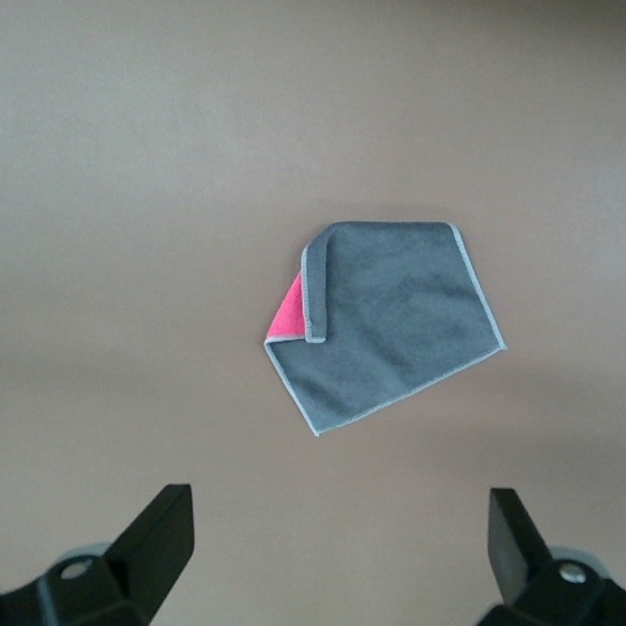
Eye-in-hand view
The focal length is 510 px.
(1) Should the hand be moved left or right to match up with the grey cloth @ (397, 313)?
Solution: right
(2) How far forward of the tool tip is the grey cloth, along the tool axis? Answer in mm. Digits only.
Solution: 397
(3) Check the wrist cam and decide if the hand goes up or down to aim at the grey cloth.
Solution: up
